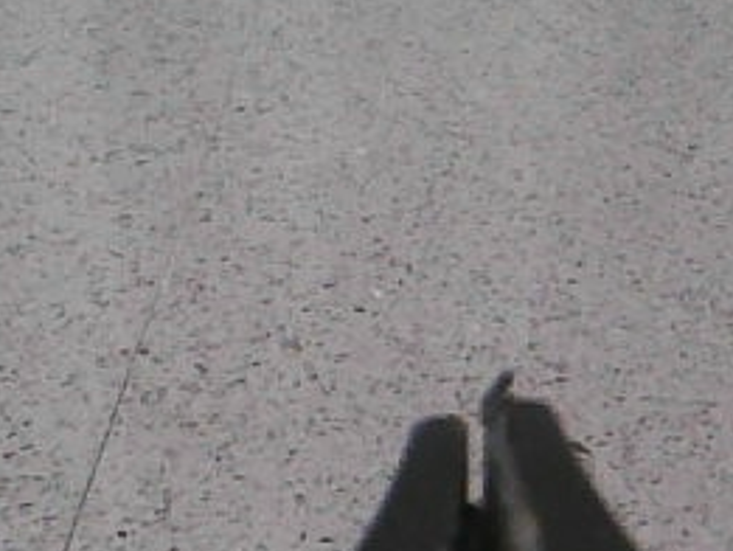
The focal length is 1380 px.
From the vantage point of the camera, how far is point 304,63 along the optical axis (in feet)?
1.69

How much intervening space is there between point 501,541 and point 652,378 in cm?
30.6

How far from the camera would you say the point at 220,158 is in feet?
1.53

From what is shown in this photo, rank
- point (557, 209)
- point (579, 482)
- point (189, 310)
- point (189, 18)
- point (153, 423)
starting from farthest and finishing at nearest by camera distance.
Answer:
point (189, 18)
point (557, 209)
point (189, 310)
point (153, 423)
point (579, 482)

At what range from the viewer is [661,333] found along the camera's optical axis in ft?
1.33

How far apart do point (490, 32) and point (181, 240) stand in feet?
0.56

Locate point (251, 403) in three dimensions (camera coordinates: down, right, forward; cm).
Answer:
(3.4, -3.1, 38.0)

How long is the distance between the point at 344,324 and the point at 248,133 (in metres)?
0.10

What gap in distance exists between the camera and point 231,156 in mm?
467

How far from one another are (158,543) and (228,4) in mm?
265

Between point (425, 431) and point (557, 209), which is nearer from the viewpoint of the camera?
point (425, 431)

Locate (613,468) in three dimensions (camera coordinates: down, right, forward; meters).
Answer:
(0.050, 0.065, 0.364)

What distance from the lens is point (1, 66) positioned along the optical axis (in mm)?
506

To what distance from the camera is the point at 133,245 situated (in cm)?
42.9

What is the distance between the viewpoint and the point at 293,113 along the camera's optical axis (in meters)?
0.49

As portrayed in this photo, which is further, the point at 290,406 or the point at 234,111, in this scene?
the point at 234,111

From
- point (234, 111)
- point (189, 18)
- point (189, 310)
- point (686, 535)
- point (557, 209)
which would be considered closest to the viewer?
point (686, 535)

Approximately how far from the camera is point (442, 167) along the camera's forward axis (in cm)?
46.5

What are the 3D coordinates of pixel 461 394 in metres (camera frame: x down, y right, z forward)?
(0.033, 0.026, 0.384)

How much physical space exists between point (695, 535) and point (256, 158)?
19.7cm

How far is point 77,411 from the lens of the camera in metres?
0.38

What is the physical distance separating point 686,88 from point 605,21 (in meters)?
0.06

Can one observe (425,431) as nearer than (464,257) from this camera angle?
Yes
